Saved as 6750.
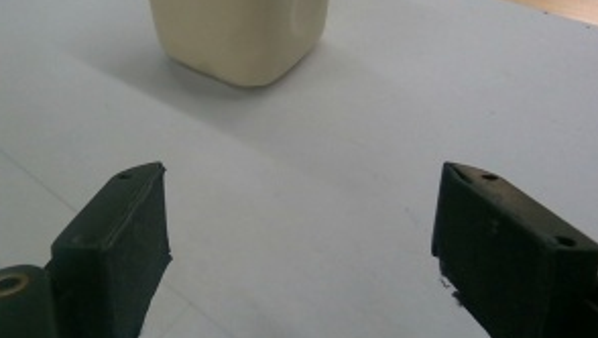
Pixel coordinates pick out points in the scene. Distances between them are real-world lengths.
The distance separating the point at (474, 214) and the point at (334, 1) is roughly 10 inches.
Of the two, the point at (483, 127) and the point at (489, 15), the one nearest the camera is the point at (483, 127).
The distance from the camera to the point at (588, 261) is 3 inches.
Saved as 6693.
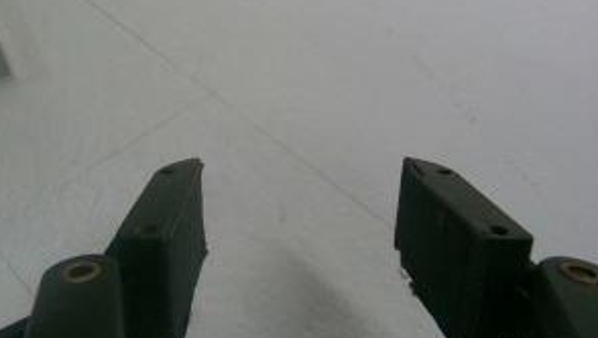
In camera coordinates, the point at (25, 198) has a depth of 5 inches.
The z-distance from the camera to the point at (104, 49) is 7 inches.
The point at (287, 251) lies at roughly 5 inches from the camera.
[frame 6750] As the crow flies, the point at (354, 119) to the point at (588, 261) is 7 inches.
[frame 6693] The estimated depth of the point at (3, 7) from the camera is 7 inches.
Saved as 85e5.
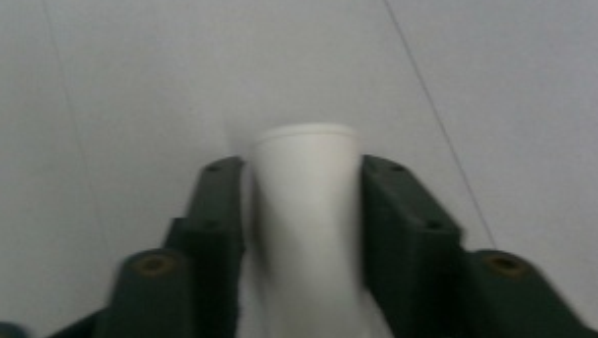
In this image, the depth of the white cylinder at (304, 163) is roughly 3 inches.
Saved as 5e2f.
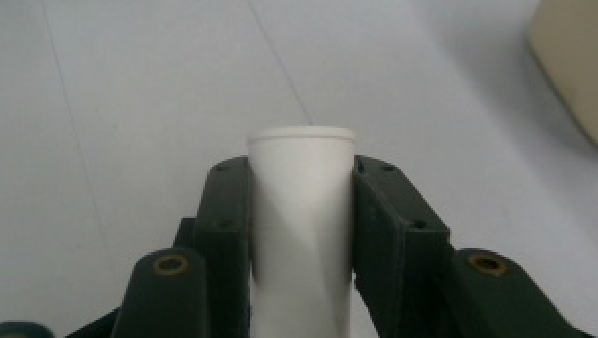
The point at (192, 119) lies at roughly 7 inches from the camera.
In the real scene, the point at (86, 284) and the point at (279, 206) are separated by 4 inches, point to point.
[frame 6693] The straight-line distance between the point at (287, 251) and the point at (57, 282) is 3 inches.
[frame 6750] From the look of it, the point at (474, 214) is 4 inches from the camera.
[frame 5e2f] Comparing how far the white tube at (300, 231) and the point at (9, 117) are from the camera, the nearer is the white tube at (300, 231).
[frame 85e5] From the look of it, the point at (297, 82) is 5 inches from the camera.
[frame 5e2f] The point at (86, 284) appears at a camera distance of 6 inches.
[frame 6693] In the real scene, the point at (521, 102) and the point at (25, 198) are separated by 8 inches, point to point.
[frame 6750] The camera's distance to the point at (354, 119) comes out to 9 inches.
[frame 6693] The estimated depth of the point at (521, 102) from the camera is 8 inches.
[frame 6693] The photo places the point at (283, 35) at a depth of 8 inches.
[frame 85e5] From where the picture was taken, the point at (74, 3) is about 5 inches away.
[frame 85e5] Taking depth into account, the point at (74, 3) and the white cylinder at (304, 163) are 3 inches apart.
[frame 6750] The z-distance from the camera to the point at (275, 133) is 9 inches.
